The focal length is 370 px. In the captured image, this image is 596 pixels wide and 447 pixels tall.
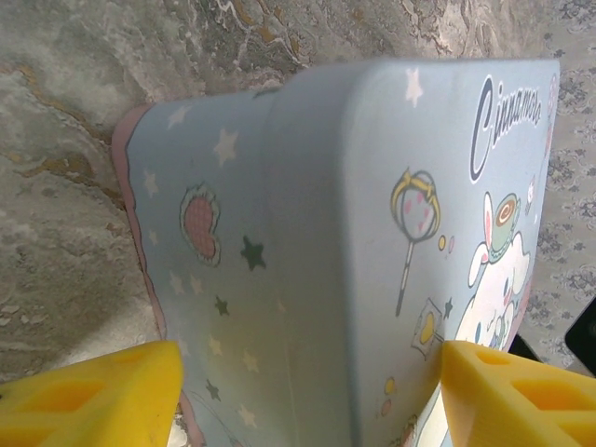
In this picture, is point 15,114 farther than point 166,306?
No

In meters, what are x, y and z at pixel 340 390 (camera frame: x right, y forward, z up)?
(0.006, 0.062, -0.029)

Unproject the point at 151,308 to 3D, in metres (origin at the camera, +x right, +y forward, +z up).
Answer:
(-0.046, 0.110, -0.026)

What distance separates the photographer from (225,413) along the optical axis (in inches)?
3.76

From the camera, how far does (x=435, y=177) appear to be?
6.9 centimetres

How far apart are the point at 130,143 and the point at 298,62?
0.080 metres

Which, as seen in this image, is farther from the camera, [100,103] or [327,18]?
[327,18]

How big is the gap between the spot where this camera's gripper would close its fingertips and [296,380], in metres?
0.025

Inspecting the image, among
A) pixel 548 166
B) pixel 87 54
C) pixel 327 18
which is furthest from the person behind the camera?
pixel 548 166

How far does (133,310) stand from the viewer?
0.347 feet

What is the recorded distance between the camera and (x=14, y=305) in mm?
83

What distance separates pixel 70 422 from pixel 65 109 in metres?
0.068

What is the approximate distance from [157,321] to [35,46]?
7.7 centimetres

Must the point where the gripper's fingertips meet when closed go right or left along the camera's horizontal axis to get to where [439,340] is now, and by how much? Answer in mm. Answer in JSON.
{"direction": "right", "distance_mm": 32}

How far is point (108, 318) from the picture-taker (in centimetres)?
10.0

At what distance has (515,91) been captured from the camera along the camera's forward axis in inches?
4.01

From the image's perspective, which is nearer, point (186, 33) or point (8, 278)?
point (8, 278)

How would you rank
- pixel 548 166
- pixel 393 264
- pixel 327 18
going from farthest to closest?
pixel 548 166 → pixel 327 18 → pixel 393 264

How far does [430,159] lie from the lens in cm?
6.6

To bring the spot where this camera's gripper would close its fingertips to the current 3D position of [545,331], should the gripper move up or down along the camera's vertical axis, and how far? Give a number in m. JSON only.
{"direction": "down", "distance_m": 0.148}

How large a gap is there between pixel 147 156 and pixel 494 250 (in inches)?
4.02

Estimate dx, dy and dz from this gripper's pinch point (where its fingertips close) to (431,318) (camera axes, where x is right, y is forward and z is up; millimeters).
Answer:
(27, -12, 14)

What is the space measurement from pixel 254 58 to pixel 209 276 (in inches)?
3.28

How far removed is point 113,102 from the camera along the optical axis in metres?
0.093

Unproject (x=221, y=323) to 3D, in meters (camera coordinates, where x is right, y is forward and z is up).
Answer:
(-0.018, 0.081, -0.022)

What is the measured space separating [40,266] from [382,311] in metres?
0.080

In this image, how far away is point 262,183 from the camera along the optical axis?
59 millimetres
